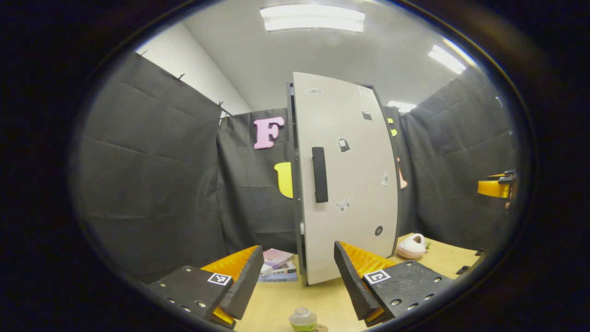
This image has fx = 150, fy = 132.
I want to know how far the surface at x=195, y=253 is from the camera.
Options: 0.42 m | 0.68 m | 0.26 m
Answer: 0.68 m
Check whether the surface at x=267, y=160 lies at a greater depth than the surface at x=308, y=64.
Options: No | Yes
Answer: No
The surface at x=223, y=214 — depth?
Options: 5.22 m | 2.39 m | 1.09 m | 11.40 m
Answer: 1.09 m
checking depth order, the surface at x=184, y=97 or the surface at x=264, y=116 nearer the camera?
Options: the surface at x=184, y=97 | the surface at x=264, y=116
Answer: the surface at x=184, y=97
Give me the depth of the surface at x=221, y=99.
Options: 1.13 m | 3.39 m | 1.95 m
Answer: 1.95 m
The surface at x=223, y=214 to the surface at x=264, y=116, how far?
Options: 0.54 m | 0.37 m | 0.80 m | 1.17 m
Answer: 1.17 m
